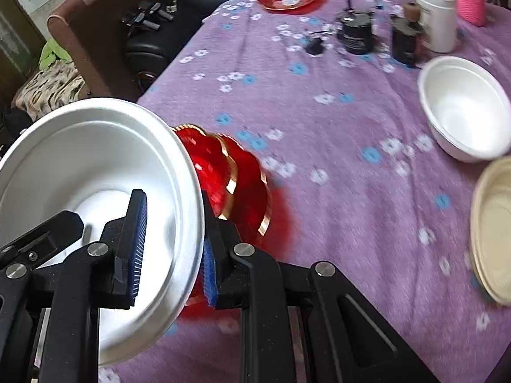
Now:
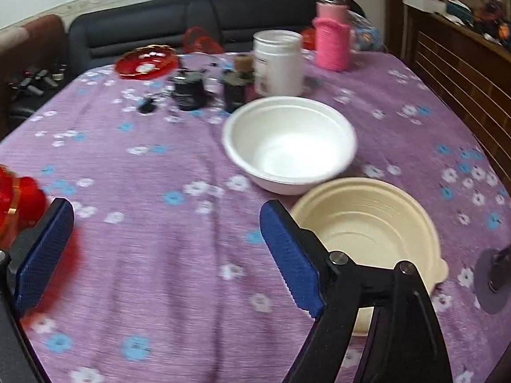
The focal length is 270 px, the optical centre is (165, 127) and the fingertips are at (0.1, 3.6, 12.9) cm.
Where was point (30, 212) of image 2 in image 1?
[248, 182]
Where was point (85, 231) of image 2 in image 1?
[290, 192]
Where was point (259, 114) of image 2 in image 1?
[439, 72]
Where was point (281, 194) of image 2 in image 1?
[459, 160]
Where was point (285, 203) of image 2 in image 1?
[461, 169]
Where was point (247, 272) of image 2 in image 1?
[437, 236]
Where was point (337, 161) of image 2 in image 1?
[504, 137]
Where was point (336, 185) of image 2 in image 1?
[504, 162]
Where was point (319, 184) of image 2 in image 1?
[496, 159]
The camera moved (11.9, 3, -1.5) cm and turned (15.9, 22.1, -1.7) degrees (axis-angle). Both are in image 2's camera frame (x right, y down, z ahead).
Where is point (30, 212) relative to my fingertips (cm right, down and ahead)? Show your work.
In image 1: (248, 182)
Lens distortion: too large to triangulate
Estimated depth: about 24.1 cm
Right of the camera: about -13.7 cm
Down from the camera: about 8.7 cm
Offset = (right, down, depth) - fingertips = (-13.7, 8.7, 24.1) - (0.1, 3.6, 12.9) = (-13.8, 5.1, 11.2) cm
Is that point where the fingertips would close? no
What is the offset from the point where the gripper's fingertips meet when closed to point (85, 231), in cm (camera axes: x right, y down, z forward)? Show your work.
In image 1: (290, 192)
Lens distortion: too large to triangulate
Estimated depth: about 27.9 cm
Right of the camera: about -9.1 cm
Down from the camera: about 11.8 cm
Offset = (right, down, depth) - fingertips = (-9.1, 11.8, 27.9) - (0.1, 3.6, 12.9) = (-9.2, 8.2, 15.0) cm
Is that point where the fingertips would close? no
